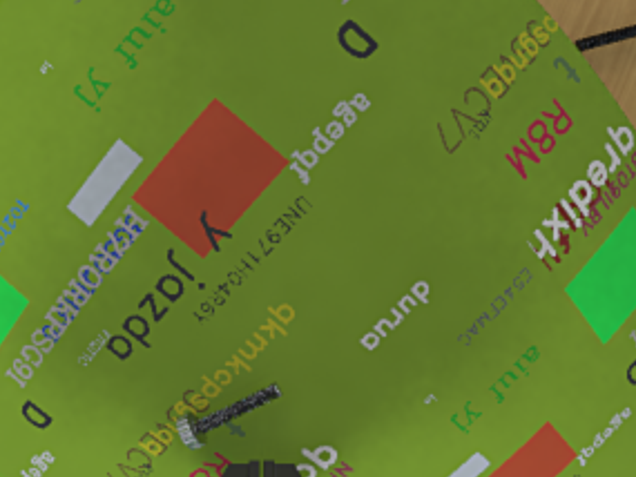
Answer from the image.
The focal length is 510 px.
**Guess how far the bolt at (197, 424) is from the lens. [centimeters]**
8.9 centimeters

**How far off is the book at (244, 203) from whoever took this picture? [centimeters]**
8.6 centimeters

**what depth is pixel (630, 431) at
[centimeters]**
10.6 centimeters

**What's the z-distance of pixel (617, 203) from the camera? [centimeters]**
9.4 centimeters

**distance from camera to pixel (527, 177)? [centimeters]**
9.1 centimeters

**What's the spatial distance between pixel (630, 431) and pixel (184, 241)? [centimeters]**
11.6 centimeters

**How much distance separates the camera from pixel (184, 241)? [centimeters]**
8.6 centimeters

